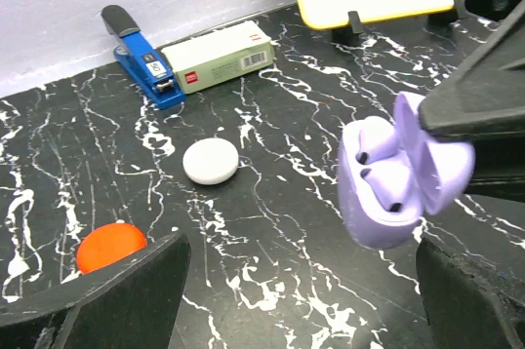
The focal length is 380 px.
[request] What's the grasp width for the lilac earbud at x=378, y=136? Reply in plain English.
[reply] Close to 0.5 inches.
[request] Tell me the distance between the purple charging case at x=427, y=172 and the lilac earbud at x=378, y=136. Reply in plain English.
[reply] My estimate is 1.0 inches.
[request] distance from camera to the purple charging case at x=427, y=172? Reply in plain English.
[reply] Estimated at 4.5 inches.
